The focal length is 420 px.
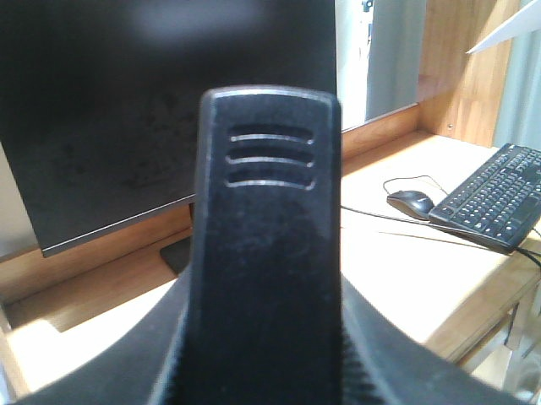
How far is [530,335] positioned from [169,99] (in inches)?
26.84

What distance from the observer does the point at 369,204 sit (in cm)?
90.9

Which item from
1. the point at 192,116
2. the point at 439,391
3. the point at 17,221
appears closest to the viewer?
the point at 439,391

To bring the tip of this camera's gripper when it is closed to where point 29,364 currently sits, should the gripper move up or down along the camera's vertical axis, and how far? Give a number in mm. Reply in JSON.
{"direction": "down", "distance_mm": 220}

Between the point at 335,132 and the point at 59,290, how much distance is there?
2.452 feet

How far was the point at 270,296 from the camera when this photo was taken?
8.0 cm

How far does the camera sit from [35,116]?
1.589 feet

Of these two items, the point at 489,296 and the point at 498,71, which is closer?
the point at 489,296

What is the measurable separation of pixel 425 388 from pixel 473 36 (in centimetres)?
115.2

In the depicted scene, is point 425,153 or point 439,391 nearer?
point 439,391

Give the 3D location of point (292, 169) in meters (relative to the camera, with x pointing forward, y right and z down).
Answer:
(0.088, 0.007, -0.003)

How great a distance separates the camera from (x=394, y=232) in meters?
0.79

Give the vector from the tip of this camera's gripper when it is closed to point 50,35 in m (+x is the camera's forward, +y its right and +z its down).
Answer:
(0.349, -0.232, -0.196)

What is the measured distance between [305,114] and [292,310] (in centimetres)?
4.1

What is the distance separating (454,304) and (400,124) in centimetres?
68.8

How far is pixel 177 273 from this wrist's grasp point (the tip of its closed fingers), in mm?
637

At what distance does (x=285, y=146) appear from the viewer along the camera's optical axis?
9.0 centimetres

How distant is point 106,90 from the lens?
522 millimetres

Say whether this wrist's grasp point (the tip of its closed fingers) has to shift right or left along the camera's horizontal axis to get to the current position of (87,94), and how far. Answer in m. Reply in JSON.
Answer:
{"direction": "left", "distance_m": 0.208}

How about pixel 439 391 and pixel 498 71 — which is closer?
pixel 439 391

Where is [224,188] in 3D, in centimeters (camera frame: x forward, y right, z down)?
(8.6, -0.7, 0.1)

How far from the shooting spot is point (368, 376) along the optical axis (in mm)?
64

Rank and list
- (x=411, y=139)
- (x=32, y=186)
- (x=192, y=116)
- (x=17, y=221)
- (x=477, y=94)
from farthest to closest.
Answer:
(x=411, y=139) → (x=477, y=94) → (x=17, y=221) → (x=192, y=116) → (x=32, y=186)

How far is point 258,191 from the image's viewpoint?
0.09 m

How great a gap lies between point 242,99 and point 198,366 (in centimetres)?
5.3

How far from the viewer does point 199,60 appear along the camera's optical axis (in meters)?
0.58

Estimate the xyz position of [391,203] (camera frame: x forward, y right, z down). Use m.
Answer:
(0.895, 0.281, 0.042)
